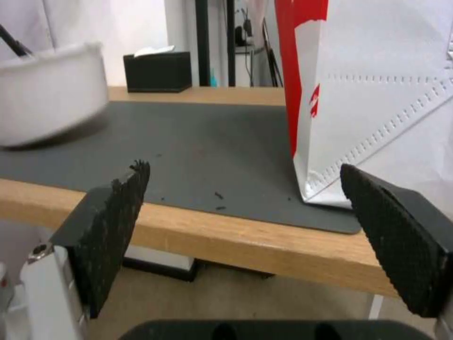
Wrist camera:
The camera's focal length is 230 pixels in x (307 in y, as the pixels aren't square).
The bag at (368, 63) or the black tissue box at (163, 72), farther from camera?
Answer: The black tissue box
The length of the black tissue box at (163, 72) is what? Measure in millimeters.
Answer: 227 mm
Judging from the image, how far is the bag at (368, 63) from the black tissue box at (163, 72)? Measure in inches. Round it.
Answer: 27 in
